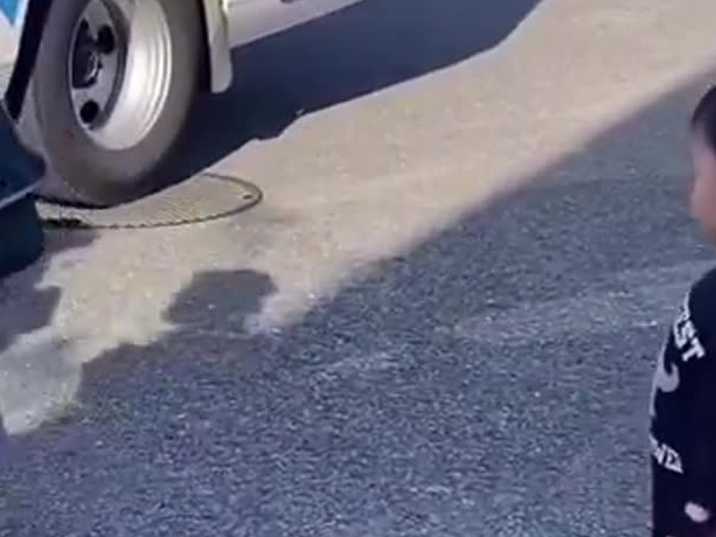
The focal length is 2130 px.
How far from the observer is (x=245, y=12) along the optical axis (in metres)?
6.72

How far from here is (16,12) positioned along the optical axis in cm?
581

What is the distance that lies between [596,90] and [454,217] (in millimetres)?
1857

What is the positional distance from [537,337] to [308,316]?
584 millimetres

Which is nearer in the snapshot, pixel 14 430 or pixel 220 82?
pixel 14 430

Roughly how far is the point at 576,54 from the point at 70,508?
15.7ft

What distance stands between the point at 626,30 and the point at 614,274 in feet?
11.3

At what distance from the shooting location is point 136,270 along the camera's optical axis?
227 inches

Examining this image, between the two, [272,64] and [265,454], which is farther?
[272,64]

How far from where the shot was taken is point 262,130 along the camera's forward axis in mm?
7471

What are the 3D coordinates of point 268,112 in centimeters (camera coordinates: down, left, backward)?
(-56, 33, -773)

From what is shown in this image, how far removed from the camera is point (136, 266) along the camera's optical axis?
19.0 ft

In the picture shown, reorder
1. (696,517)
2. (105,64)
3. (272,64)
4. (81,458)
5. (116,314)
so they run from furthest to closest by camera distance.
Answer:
(272,64)
(105,64)
(116,314)
(81,458)
(696,517)

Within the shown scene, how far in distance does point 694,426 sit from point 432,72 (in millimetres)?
5881

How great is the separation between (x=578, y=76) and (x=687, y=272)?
2538mm

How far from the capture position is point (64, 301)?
5507 millimetres

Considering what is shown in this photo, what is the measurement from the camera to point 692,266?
585cm

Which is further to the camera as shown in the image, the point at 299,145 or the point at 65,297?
the point at 299,145

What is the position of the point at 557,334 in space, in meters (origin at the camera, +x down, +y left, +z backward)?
(0.16, -0.49, -5.30)

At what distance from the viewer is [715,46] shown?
8702mm

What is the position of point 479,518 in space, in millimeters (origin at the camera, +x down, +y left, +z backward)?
(501, -243, -4281)

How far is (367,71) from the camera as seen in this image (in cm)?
842

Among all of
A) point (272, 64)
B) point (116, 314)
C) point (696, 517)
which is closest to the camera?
point (696, 517)
